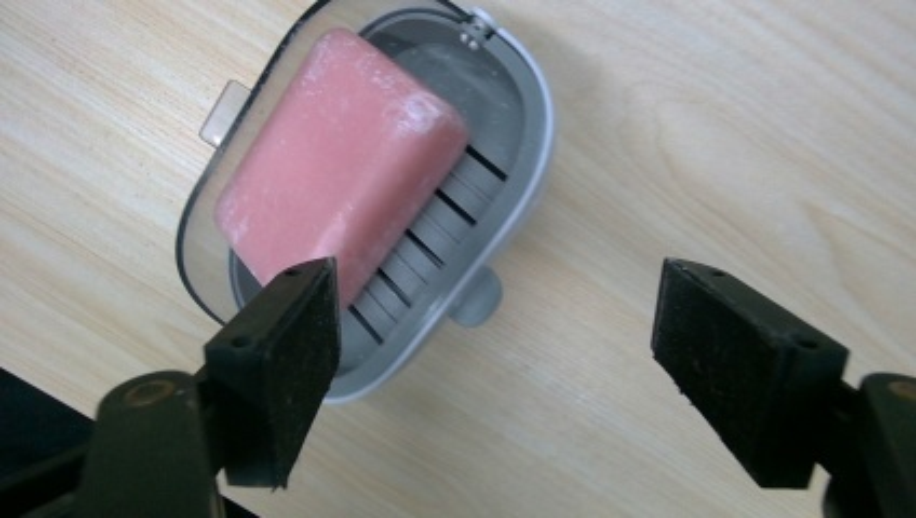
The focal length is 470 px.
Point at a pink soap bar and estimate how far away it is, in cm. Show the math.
Position in the image: (357, 147)
Endpoints: (255, 278), (407, 74)
Apparent size = √((407 - 255)² + (278 - 74)²) = 254 px
Actual size ≈ 8.7 cm
Distance = focal length · actual size / apparent size = 470 · 8.7 / 254 = 16.1 cm
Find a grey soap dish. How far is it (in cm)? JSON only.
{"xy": [513, 126], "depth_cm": 15.8}
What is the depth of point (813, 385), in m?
0.066
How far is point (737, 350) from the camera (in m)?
0.074
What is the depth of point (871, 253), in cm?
18.3
